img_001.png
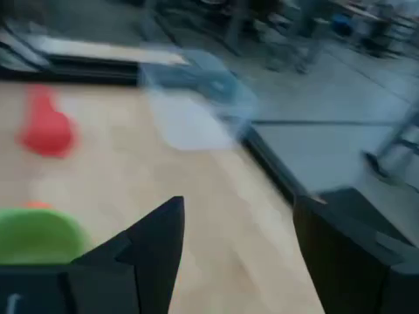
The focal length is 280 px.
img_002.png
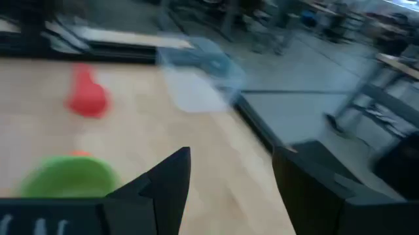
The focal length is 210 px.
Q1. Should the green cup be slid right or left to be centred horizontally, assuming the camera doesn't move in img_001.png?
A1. right

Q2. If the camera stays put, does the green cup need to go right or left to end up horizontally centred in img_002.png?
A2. right

